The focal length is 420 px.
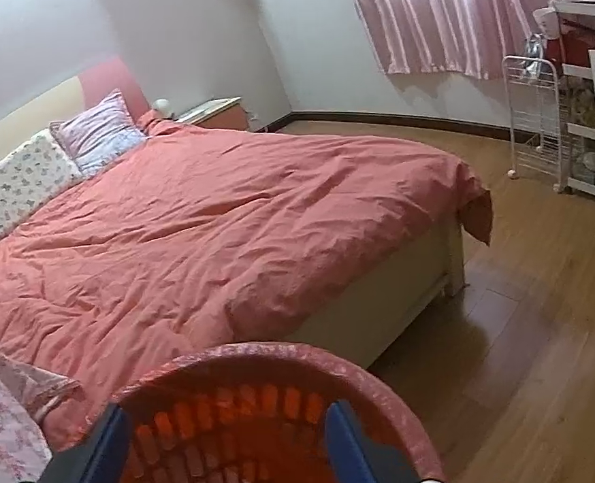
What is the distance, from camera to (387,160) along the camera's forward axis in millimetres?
1062

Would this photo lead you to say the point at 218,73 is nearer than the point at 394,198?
No

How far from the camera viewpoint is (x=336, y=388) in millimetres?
254

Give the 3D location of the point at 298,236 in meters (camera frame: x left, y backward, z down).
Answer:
(-0.002, -0.851, -0.011)

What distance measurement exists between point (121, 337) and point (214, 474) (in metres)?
0.478

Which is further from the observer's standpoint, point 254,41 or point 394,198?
point 254,41

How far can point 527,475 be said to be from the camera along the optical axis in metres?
0.739

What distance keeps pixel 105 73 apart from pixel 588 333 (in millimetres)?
2607

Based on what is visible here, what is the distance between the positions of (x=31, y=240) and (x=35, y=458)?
146.6cm

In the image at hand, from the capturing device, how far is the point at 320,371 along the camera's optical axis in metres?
0.256

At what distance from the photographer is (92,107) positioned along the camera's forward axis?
83.96 inches

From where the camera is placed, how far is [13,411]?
1.239 ft

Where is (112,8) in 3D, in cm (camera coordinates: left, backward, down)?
(106.1, -215.7, -152.5)

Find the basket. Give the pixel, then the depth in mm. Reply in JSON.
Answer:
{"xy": [178, 426], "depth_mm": 307}

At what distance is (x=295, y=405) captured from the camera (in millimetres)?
296

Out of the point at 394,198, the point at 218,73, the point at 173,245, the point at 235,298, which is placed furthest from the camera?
the point at 218,73

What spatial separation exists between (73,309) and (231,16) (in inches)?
100.40

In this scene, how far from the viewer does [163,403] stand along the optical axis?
0.294 m
